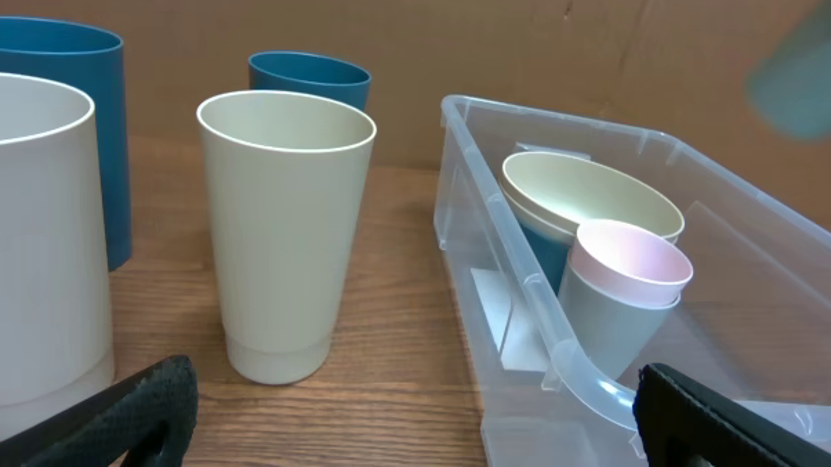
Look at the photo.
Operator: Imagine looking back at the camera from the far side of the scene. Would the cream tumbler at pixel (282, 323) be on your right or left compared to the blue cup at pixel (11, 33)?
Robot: left
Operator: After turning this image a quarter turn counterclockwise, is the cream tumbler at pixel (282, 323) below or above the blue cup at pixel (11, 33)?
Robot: above
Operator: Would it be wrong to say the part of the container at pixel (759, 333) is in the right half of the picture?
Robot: no
